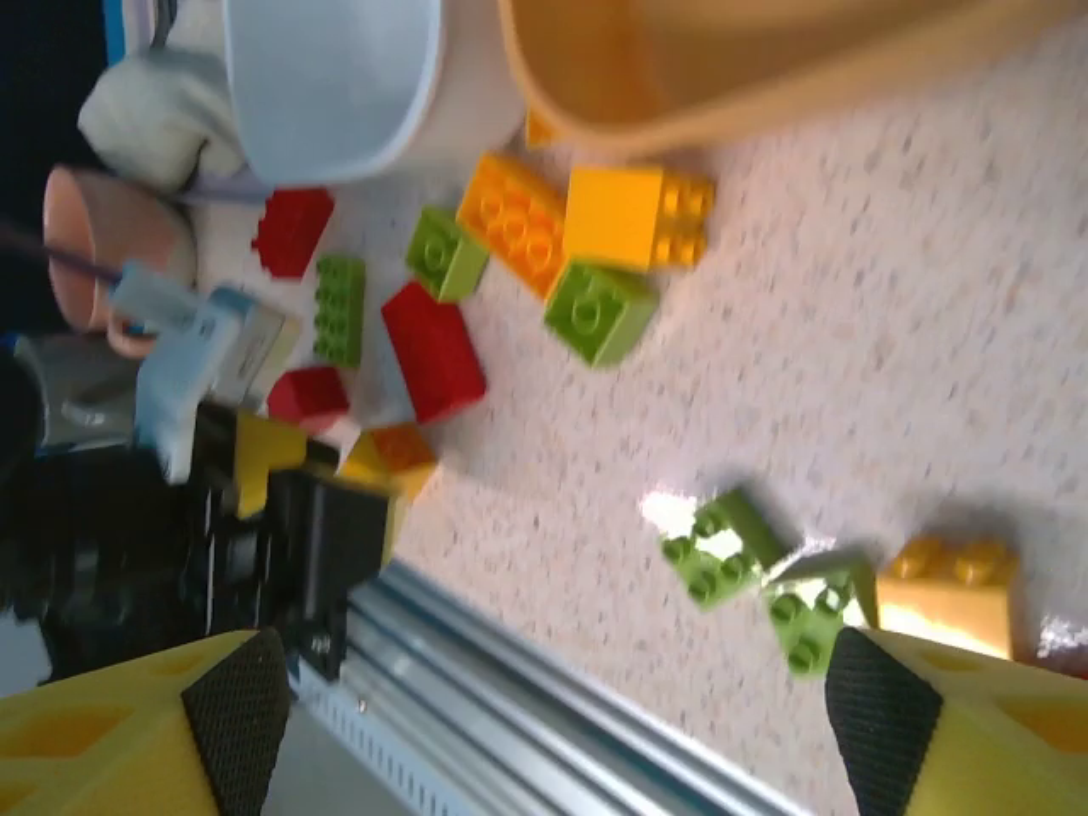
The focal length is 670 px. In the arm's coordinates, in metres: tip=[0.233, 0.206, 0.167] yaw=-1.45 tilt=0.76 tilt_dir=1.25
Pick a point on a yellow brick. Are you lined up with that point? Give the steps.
Yellow brick: pixel (636, 220)
Going straight down, the gripper lands at: (881, 461)
Gap right in the image: about -0.071 m
Gap up in the image: about 0.078 m
Image right, in the arm's axes = (cos(yaw), sin(yaw)) = (cos(-1.45), sin(-1.45)) = (0.121, -0.993)
Image up, in the arm's axes = (-sin(yaw), cos(yaw)) = (0.993, 0.121)
Move = gap right * image right + gap up * image up = -0.071 * (0.121, -0.993) + 0.078 * (0.993, 0.121) = (0.069, 0.080) m
New position = tip + move = (0.233, 0.206) + (0.069, 0.080) = (0.302, 0.286) m
Length of the move = sqrt(0.069^2 + 0.080^2) = 0.106 m
Lined up (within 0.02 m)? 0.106 >= 0.02, so no
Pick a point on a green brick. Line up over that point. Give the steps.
Green brick: pixel (342, 276)
Going straight down, the gripper lands at: (881, 461)
Gap right in the image: about -0.280 m
Gap up in the image: about 0.068 m
Image right, in the arm's axes = (cos(yaw), sin(yaw)) = (cos(-1.45), sin(-1.45)) = (0.121, -0.993)
Image up, in the arm's axes = (-sin(yaw), cos(yaw)) = (0.993, 0.121)
Move = gap right * image right + gap up * image up = -0.280 * (0.121, -0.993) + 0.068 * (0.993, 0.121) = (0.034, 0.286) m
New position = tip + move = (0.233, 0.206) + (0.034, 0.286) = (0.267, 0.492) m
Length of the move = sqrt(0.034^2 + 0.286^2) = 0.288 m
Lined up before the move (within 0.02 m)? 0.288 >= 0.02, so no
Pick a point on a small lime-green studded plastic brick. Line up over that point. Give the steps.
Small lime-green studded plastic brick: pixel (447, 262)
Going straight down, the gripper lands at: (881, 461)
Gap right in the image: about -0.182 m
Gap up in the image: about 0.070 m
Image right, in the arm's axes = (cos(yaw), sin(yaw)) = (cos(-1.45), sin(-1.45)) = (0.121, -0.993)
Image up, in the arm's axes = (-sin(yaw), cos(yaw)) = (0.993, 0.121)
Move = gap right * image right + gap up * image up = -0.182 * (0.121, -0.993) + 0.070 * (0.993, 0.121) = (0.047, 0.189) m
New position = tip + move = (0.233, 0.206) + (0.047, 0.189) = (0.280, 0.395) m
Length of the move = sqrt(0.047^2 + 0.189^2) = 0.195 m
Lined up before the move (within 0.02 m)? 0.195 >= 0.02, so no
